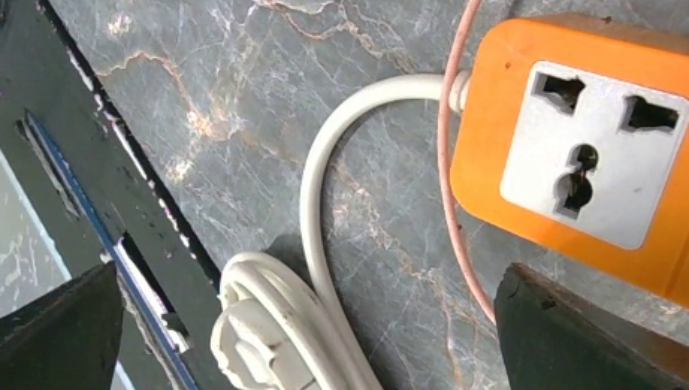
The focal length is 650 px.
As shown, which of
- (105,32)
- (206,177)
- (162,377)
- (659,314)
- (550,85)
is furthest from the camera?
(162,377)

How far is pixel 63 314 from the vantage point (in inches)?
4.33

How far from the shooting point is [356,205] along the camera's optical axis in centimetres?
22.8

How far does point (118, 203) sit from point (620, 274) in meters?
0.26

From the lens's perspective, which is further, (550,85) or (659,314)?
(659,314)

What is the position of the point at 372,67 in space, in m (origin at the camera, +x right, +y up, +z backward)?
(0.009, 0.041, -0.209)

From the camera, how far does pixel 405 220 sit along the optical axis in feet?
0.71

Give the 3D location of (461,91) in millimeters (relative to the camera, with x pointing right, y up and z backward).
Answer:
(31, 27, -173)

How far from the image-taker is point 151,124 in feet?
0.97

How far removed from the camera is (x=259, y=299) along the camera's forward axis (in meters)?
0.23

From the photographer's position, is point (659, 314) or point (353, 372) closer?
point (659, 314)

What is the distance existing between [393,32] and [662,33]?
78 mm

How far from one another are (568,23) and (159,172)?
21.0 cm

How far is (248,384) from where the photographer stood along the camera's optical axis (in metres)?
0.24

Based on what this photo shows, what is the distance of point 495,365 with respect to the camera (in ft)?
0.68

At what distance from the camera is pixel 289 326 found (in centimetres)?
22.6

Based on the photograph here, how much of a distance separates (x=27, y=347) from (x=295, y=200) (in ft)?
0.51

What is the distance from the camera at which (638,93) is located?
132 mm

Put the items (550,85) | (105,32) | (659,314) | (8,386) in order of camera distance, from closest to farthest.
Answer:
1. (8,386)
2. (550,85)
3. (659,314)
4. (105,32)

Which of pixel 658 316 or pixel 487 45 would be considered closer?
pixel 487 45

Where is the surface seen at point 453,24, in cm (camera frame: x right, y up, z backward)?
(3.1, 4.9, -18.8)

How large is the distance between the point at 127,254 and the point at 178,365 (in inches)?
2.49

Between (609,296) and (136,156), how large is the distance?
8.74 inches
